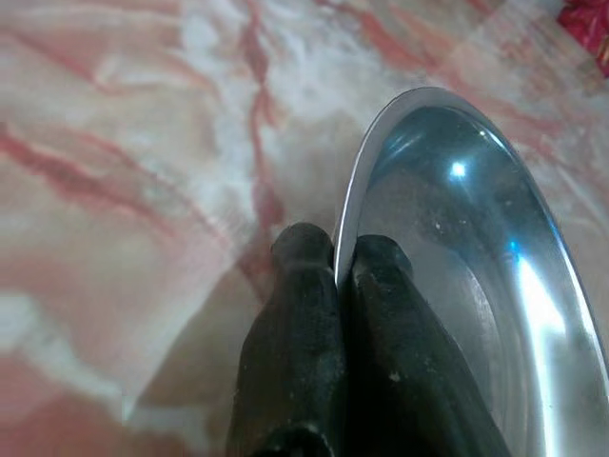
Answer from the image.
**Identify the one closer to the camera: the point at x=62, y=167 or the plate near x=457, y=287.
[A] the point at x=62, y=167
[B] the plate near x=457, y=287**
[A]

**Tell me whether the point at x=361, y=171 is closer to the camera than the point at x=329, y=27.
[A] Yes
[B] No**
[A]

**How far from the camera would you say the point at x=572, y=78 is?
[A] 55.3cm
[B] 20.9cm
[C] 34.0cm**
[A]

**Taking depth into account, what's the distance between the point at x=62, y=167 and the plate near x=457, y=287?
[A] 6.4cm
[B] 10.3cm
[C] 16.7cm**
[C]

**Which has the larger distance to the camera, the point at x=106, y=208 or the point at x=335, y=162?
[A] the point at x=106, y=208
[B] the point at x=335, y=162**
[B]

**Next, the distance between the point at x=106, y=208 and the point at x=335, y=162.
[A] 17.1cm
[B] 11.0cm**
[B]

